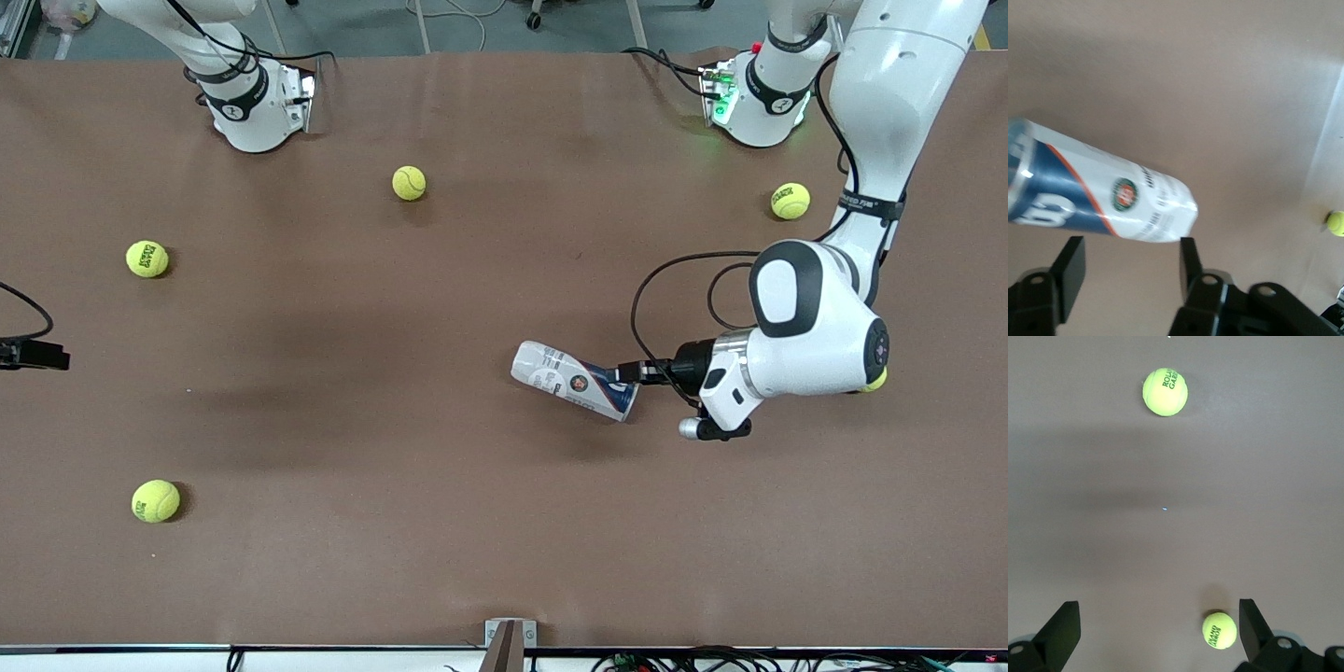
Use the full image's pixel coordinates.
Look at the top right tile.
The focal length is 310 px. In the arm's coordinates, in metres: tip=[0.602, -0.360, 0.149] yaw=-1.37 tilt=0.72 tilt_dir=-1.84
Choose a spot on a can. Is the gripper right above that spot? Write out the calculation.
Can: pixel (1085, 193)
Going straight down, the gripper lands at: (1065, 199)
Offset right in the picture ≈ 0.016 m
Offset up in the picture ≈ -0.001 m
Picture right, in the arm's axes = (cos(yaw), sin(yaw)) = (cos(-1.37), sin(-1.37)) = (0.199, -0.980)
Picture up, in the arm's axes = (-sin(yaw), cos(yaw)) = (0.980, 0.199)
Move = offset right × picture right + offset up × picture up = 0.016 × (0.199, -0.980) + (-0.001) × (0.980, 0.199) = (0.002, -0.016) m
New position = tip + move = (0.602, -0.360) + (0.002, -0.016) = (0.604, -0.376) m
Distance to move = √(0.002² + (-0.016)²) = 0.016 m
Lined up (within 0.02 m)? 0.016 < 0.02, so yes
